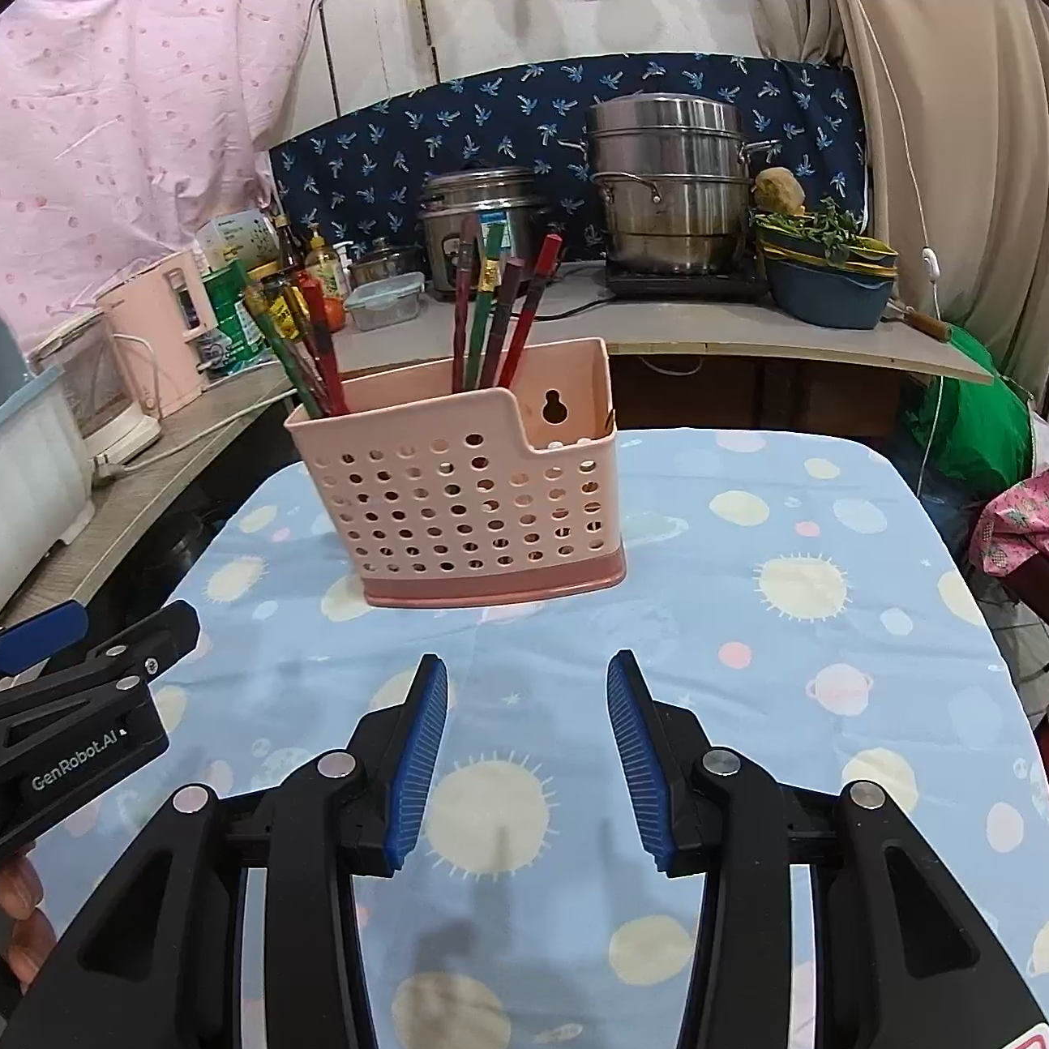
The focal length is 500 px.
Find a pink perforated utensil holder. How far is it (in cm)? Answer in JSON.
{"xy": [449, 499], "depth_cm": 28.3}
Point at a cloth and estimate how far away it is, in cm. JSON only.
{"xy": [791, 598], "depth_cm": 28.9}
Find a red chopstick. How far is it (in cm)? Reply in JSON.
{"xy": [548, 258], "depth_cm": 20.7}
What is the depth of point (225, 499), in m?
0.687
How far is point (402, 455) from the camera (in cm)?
26.5
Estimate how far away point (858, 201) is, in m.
0.703
